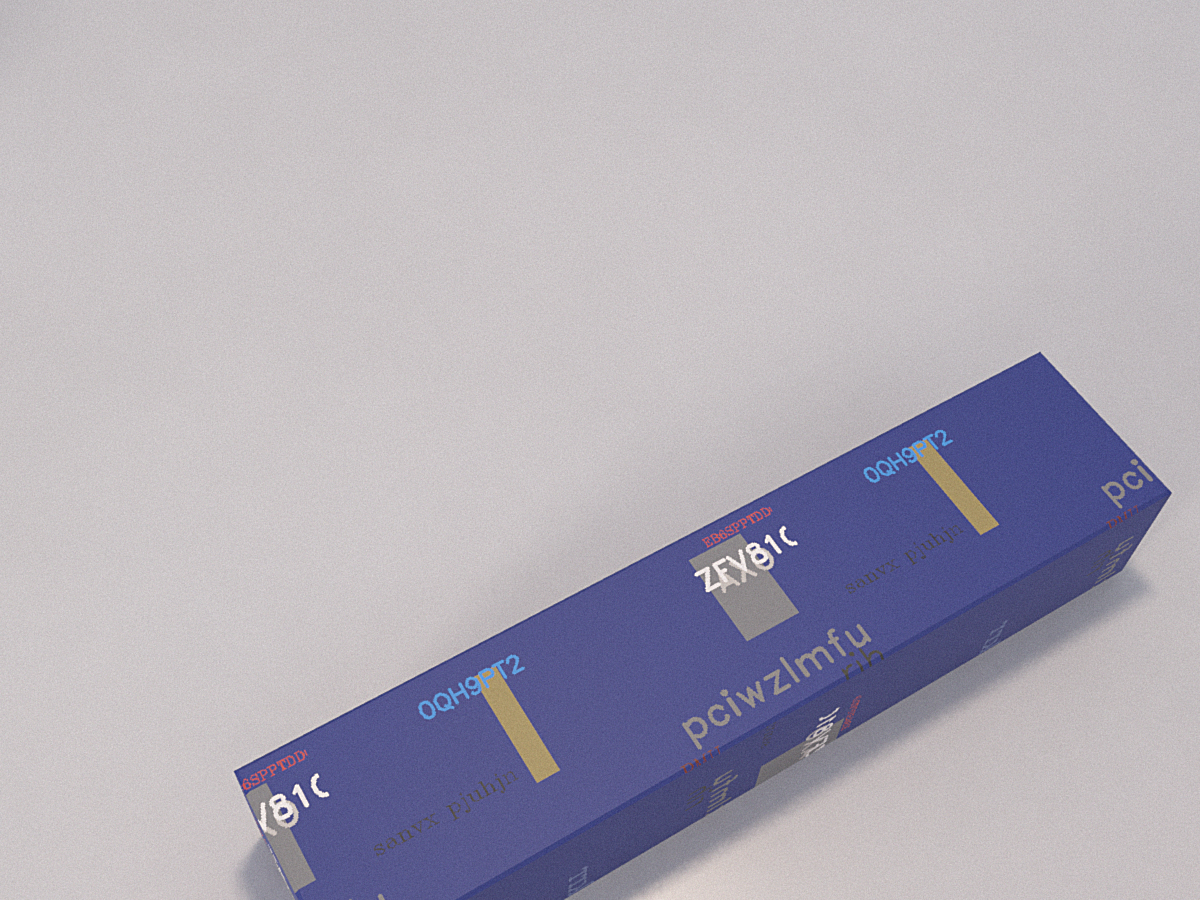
(1) Looking at this photo, what's the depth of the box at (711, 658)?
Solution: About 11.8 inches.
(2) What's the range from the camera to the spot at (1176, 153)?
Solution: About 16.8 inches.
(3) How far is the spot at (560, 889) from where the picture was taken?
Solution: About 11.8 inches.
(4) how far away is the spot at (943, 520) from the camera in this shot
Solution: About 12.5 inches.
(5) Estimate the camera's range to the spot at (537, 622).
Solution: About 11.9 inches.
(6) Camera distance of the spot at (1034, 877)?
Solution: About 12.4 inches.
